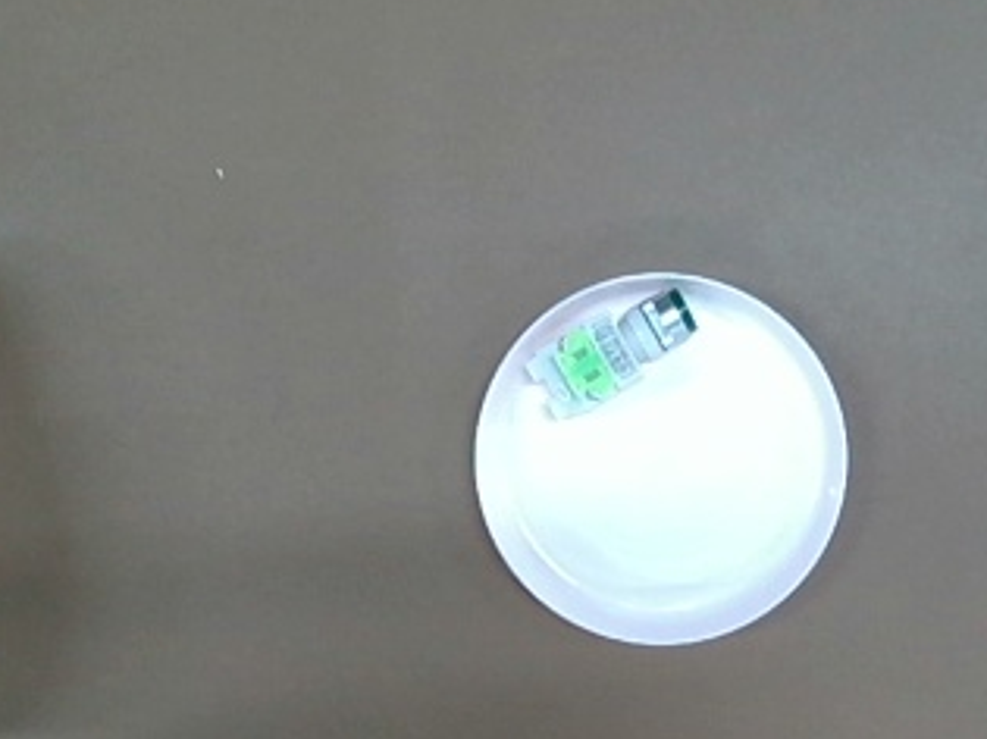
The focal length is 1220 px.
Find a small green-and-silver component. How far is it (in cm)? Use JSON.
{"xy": [600, 355], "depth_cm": 58.1}
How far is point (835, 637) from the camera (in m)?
0.632
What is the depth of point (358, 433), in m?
0.620
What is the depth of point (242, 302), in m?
0.610
